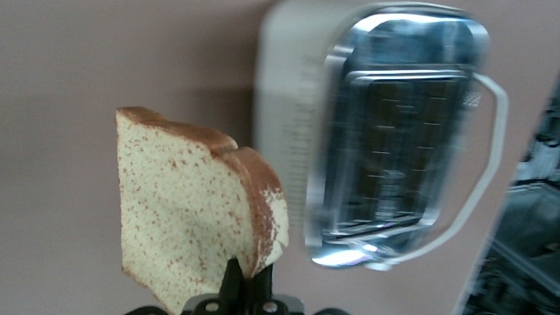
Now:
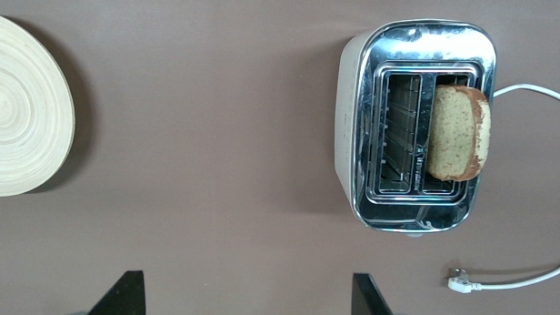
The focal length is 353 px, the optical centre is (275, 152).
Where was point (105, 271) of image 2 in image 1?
out of view
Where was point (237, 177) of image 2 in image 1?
hidden
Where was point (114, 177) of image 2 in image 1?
out of view
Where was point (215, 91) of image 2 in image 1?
[71, 80]
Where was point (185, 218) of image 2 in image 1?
[48, 263]
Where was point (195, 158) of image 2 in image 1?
[52, 182]
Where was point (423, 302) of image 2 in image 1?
[343, 284]
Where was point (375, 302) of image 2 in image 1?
on the gripper
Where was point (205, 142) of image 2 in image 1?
[67, 157]
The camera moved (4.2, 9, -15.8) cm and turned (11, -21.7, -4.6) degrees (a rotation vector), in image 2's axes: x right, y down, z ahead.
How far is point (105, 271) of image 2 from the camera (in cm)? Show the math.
In image 1: out of view, so can't triangulate
Depth ≈ 66.5 cm
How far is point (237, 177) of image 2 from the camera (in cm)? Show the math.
In image 1: hidden, so can't triangulate
Depth ≈ 61.0 cm
